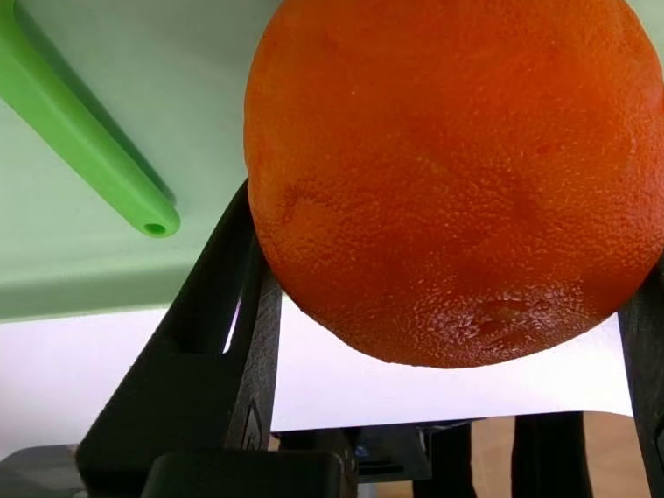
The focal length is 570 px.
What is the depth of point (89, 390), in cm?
27.1
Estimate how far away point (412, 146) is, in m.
0.077
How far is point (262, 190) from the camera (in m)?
0.085
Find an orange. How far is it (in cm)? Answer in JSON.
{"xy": [463, 136], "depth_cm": 7.7}
